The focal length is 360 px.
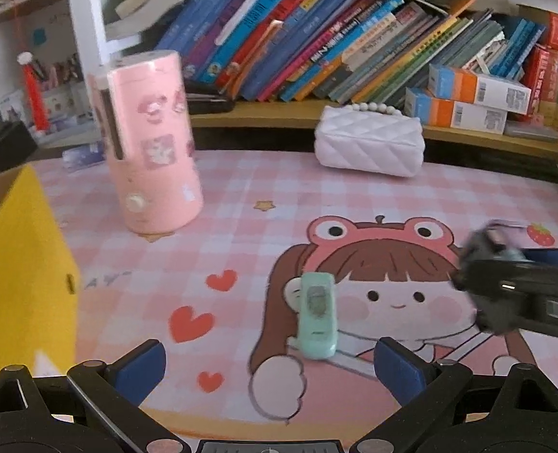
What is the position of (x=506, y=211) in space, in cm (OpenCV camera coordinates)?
(26.2, -2.2, 35.5)

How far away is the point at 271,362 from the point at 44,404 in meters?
0.173

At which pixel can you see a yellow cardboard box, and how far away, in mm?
[15,290], 162 mm

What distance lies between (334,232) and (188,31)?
387 mm

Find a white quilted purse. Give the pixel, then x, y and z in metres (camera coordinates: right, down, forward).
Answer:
(369, 146), at (0.099, -0.089, 0.381)

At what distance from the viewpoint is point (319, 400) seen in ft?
0.648

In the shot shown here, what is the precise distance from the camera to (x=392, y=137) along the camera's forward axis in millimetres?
378

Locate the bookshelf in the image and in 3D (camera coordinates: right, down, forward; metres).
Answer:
[343, 59], at (0.093, -0.244, 0.480)

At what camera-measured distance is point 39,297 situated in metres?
0.192

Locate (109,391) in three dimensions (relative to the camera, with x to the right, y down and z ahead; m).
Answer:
(-0.041, 0.040, 0.074)

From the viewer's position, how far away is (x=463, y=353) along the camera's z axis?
217 millimetres

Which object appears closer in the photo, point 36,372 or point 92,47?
point 36,372

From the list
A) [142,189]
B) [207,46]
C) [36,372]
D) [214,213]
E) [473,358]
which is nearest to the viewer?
[36,372]

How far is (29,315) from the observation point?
171 mm

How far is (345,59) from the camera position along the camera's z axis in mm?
480

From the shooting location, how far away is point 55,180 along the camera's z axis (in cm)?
45.5

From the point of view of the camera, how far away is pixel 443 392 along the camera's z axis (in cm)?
7.5

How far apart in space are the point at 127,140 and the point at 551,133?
1.947 ft

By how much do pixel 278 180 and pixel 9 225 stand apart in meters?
0.291

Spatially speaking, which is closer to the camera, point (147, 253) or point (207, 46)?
point (147, 253)
